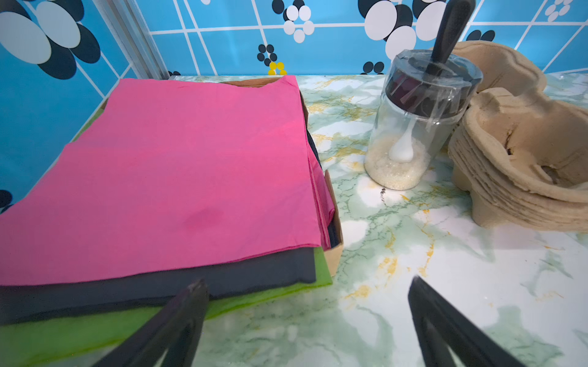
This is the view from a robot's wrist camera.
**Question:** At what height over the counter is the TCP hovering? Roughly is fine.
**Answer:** I'd estimate 74 mm.

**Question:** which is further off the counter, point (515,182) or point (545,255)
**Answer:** It's point (515,182).

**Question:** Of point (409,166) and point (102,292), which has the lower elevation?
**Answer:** Point (409,166) is lower.

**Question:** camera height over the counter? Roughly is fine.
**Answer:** It's 178 mm up.

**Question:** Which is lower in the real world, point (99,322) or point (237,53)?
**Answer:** Point (237,53) is lower.

